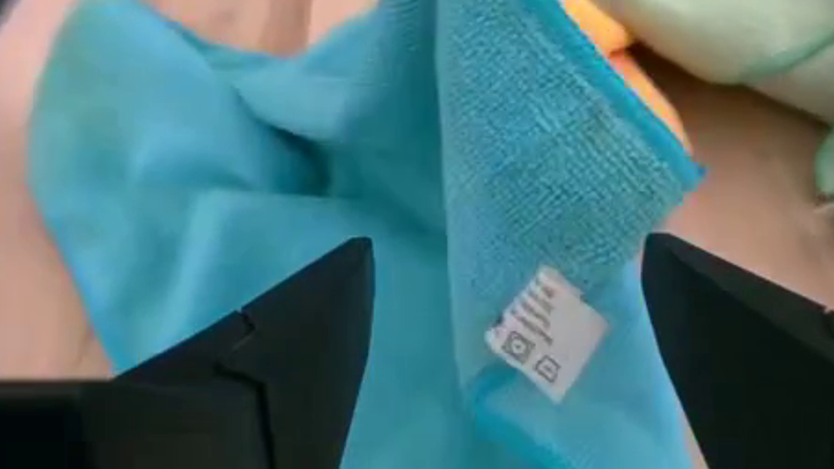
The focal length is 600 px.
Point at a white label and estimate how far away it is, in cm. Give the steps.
Location: (531, 328)
Edges: (519, 371), (581, 295)
Size in the image = sqrt((581 - 519)^2 + (371 - 295)^2) = 98 px
Physical size: about 2.2 cm
Depth = focal length * physical size / size in the image = 600 * 2.2 / 98 = 13.5 cm
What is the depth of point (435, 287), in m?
0.229
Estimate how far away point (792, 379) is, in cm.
6.7
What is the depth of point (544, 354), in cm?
13.7
